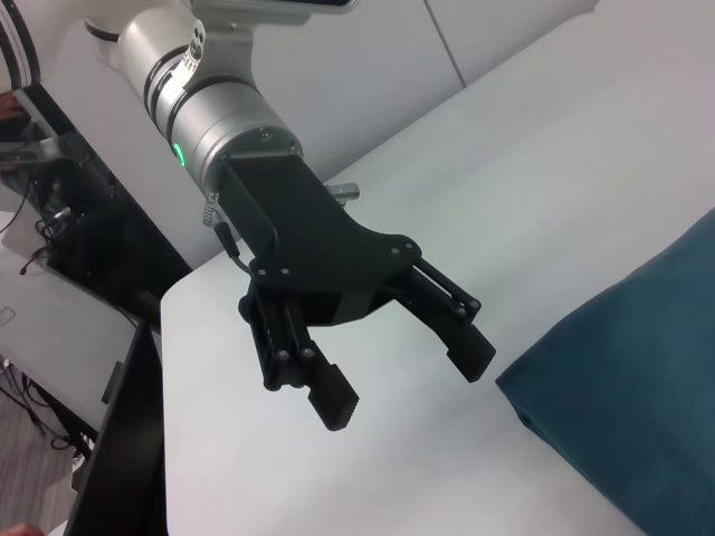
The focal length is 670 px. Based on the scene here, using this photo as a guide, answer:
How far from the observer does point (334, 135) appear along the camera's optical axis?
807 mm

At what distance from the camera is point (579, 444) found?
33.9cm

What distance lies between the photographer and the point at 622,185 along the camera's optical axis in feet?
1.602

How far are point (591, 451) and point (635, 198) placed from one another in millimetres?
208

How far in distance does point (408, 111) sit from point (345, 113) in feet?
0.255

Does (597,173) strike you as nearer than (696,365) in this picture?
No

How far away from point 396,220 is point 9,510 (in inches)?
69.29

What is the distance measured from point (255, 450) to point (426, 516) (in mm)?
161

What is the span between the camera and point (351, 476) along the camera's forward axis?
40.7 cm

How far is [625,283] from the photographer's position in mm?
407

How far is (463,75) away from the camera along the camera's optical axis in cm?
81.4

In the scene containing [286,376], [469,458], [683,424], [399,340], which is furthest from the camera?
[399,340]

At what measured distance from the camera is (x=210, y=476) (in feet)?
1.571

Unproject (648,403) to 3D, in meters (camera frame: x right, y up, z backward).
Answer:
(0.140, -0.066, -0.338)

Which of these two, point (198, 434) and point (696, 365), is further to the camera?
point (198, 434)

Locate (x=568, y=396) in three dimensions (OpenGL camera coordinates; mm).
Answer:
(108, -67, -362)

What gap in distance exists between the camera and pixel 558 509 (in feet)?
1.055

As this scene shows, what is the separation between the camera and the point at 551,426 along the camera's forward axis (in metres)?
0.354

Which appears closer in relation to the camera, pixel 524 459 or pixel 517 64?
pixel 524 459

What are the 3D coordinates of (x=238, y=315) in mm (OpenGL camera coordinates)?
(-121, -43, -653)

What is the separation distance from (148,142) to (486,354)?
1.867 ft

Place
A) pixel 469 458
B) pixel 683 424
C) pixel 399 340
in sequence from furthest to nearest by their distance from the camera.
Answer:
pixel 399 340, pixel 469 458, pixel 683 424

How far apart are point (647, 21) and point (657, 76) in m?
0.128
